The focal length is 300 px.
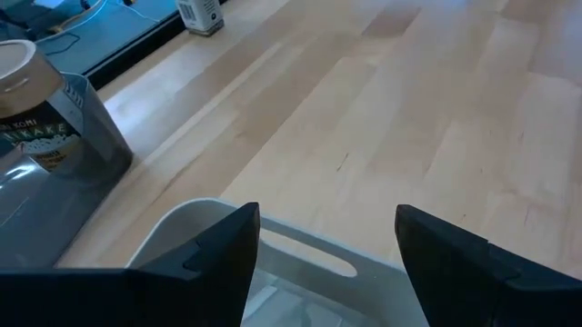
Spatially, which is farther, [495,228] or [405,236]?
[495,228]

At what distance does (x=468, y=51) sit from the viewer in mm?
337

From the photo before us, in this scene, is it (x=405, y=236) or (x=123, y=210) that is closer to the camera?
(x=405, y=236)

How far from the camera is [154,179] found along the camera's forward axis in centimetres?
27.3

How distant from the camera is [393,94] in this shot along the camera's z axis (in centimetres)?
30.8

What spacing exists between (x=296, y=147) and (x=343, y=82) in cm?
10.5

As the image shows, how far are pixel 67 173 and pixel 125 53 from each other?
0.706ft

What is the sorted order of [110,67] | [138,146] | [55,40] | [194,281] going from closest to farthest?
[194,281] < [138,146] < [110,67] < [55,40]

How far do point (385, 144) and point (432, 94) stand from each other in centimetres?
8.7

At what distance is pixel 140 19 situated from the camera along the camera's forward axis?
2528 mm

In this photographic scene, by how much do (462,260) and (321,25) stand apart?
399mm

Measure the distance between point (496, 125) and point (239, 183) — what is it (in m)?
0.240

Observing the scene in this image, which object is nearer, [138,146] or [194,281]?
[194,281]

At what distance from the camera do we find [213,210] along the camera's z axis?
16.2cm

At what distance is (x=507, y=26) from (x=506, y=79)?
0.350 feet

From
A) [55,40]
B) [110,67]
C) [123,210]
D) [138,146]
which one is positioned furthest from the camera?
[55,40]

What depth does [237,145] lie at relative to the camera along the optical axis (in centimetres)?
28.6

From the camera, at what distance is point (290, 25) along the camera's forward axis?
0.410 metres

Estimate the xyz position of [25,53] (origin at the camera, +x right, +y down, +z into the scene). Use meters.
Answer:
(-0.183, -0.077, 0.199)

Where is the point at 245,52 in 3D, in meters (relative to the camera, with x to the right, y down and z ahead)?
(-0.063, -0.149, 0.383)

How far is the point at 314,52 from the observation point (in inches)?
14.43

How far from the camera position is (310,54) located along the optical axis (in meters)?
0.365

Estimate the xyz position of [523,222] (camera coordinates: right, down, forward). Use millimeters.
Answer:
(168, 40, 213)
